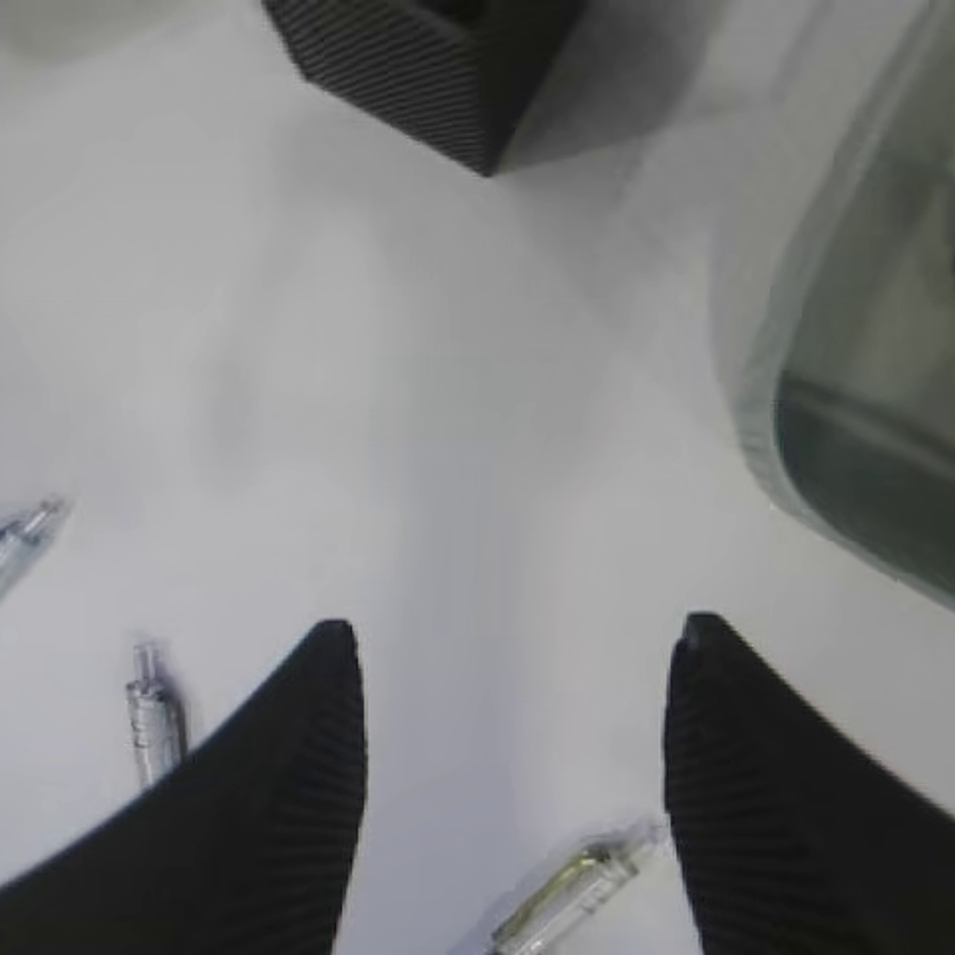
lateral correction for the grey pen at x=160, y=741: left
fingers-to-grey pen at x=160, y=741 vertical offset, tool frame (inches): down: 5.5
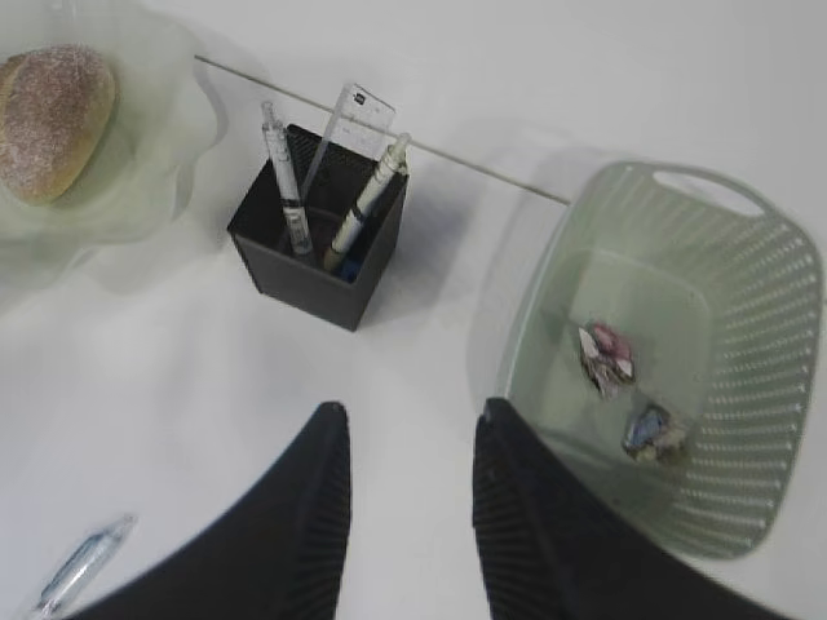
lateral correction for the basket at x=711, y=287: right
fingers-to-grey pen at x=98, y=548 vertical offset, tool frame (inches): down: 8.8
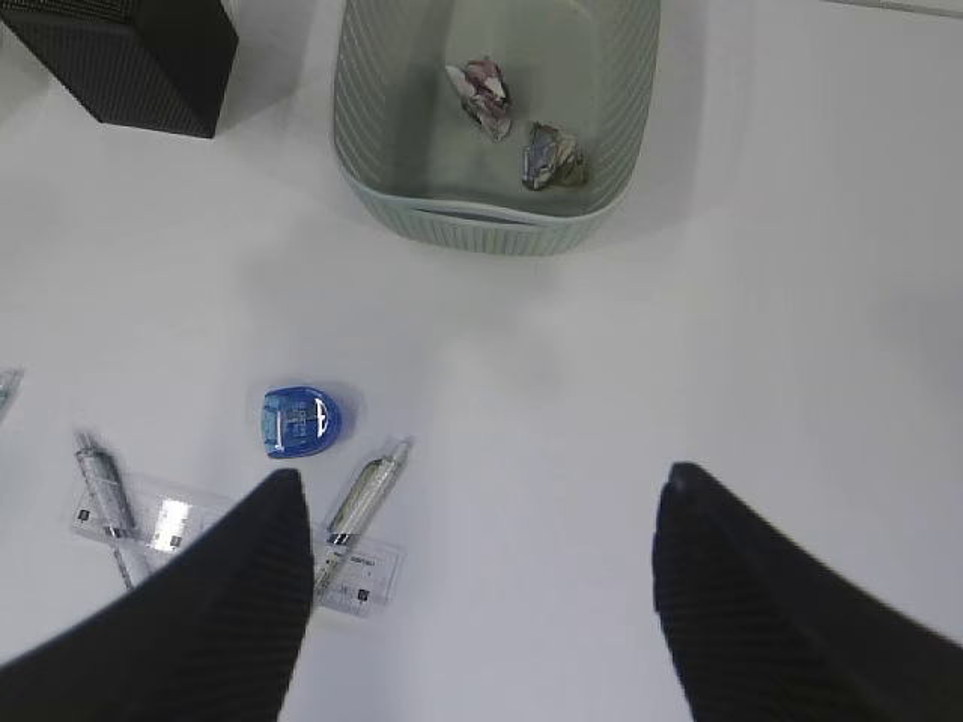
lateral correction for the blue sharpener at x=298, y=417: left
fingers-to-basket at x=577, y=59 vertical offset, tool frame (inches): up: 1.5
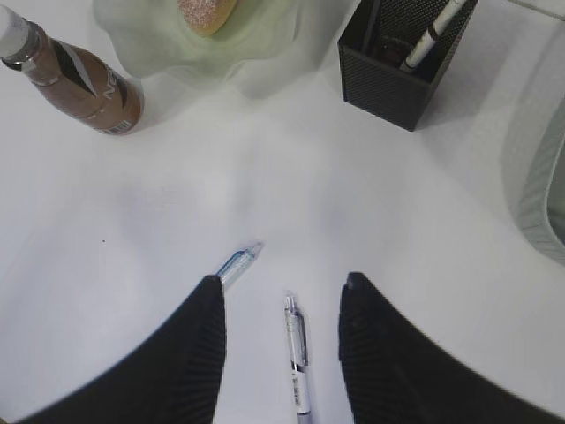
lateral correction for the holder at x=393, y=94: right
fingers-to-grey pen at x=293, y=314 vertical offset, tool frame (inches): down: 7.1
